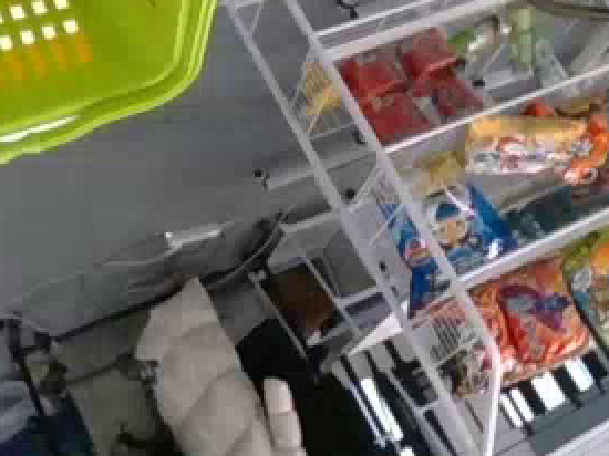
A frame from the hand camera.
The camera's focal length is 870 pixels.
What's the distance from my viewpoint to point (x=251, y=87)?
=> 105.9 in
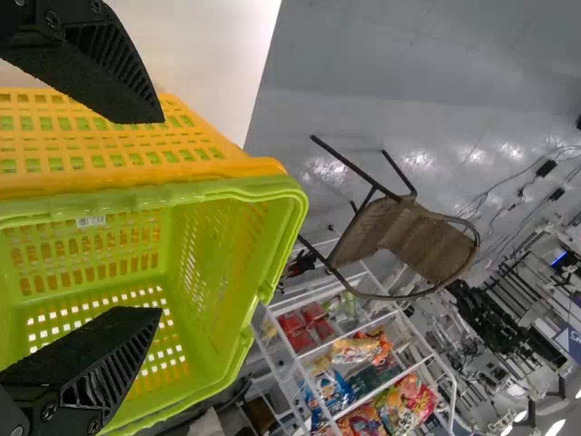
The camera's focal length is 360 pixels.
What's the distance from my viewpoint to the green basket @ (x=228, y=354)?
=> 17.1 in
